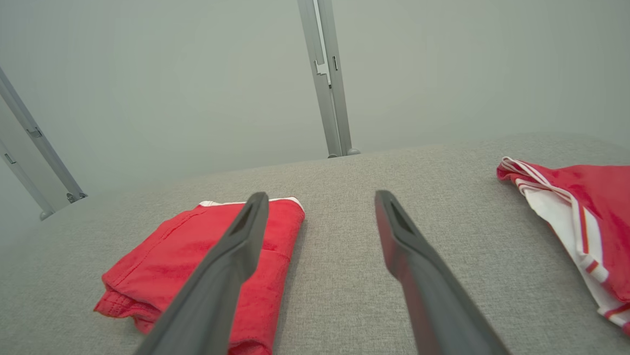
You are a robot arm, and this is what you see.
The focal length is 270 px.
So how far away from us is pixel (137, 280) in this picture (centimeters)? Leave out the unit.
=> 22.3
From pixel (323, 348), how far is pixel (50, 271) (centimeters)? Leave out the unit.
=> 39.3
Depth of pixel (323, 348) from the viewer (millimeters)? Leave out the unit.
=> 197
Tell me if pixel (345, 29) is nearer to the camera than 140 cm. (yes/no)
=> yes
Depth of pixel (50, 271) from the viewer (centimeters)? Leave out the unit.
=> 34.2
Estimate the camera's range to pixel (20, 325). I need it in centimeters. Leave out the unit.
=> 27.1
